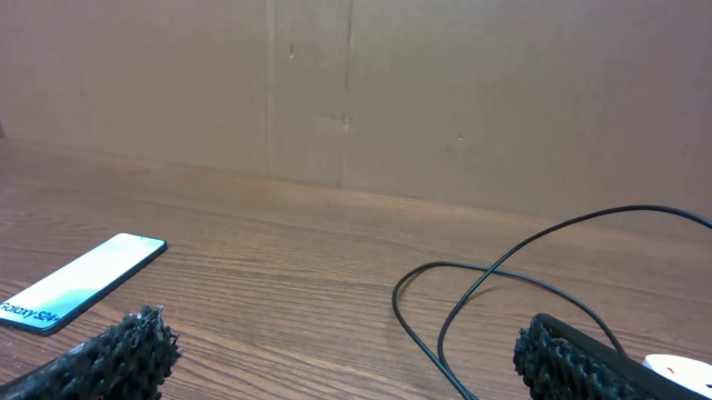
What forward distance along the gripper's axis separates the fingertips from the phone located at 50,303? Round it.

20 centimeters

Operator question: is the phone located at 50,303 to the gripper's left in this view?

Yes

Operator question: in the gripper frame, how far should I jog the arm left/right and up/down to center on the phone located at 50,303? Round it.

Left by 30 centimeters; down by 17 centimeters

